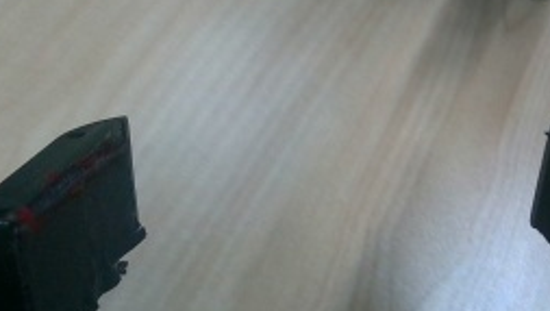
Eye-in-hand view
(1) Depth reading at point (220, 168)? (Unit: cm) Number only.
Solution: 15.8
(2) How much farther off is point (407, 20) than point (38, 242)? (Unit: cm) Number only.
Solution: 12.5
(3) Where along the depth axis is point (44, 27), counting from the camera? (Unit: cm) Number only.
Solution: 18.6
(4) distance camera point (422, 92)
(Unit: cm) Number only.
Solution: 17.3
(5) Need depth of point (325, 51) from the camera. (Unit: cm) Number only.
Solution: 18.2
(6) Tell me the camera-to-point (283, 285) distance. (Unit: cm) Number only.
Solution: 13.9
